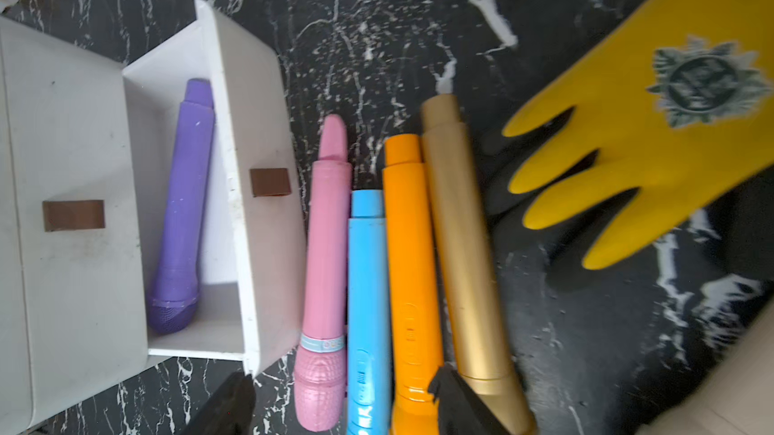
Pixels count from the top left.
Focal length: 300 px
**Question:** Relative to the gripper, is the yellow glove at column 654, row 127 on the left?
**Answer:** no

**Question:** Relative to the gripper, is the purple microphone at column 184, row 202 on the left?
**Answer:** yes

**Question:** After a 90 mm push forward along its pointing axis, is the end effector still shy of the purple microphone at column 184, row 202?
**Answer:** yes

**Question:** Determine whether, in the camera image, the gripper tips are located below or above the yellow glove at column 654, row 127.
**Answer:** below

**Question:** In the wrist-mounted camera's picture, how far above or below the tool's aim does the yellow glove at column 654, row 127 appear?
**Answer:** 56 mm up

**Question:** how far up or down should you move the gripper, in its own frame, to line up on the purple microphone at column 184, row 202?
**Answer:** 35 mm down

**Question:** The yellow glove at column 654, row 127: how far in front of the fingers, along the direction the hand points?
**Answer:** 99 mm

